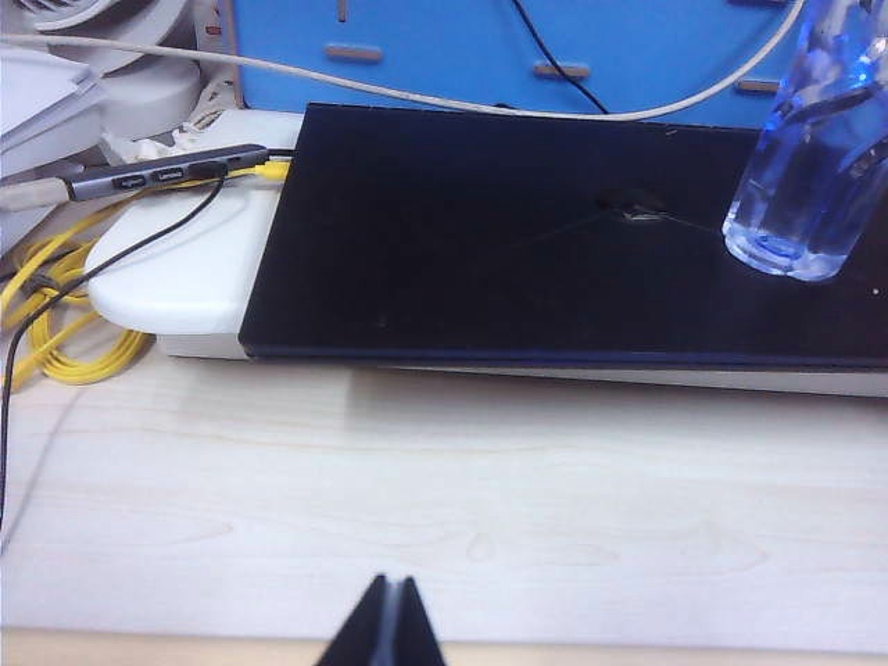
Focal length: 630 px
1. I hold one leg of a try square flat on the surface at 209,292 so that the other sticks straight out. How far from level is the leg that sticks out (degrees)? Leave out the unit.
86
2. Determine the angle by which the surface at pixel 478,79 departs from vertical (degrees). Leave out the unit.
4
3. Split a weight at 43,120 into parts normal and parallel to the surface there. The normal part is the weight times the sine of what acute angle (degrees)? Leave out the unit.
10
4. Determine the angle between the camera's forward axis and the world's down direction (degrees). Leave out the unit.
51
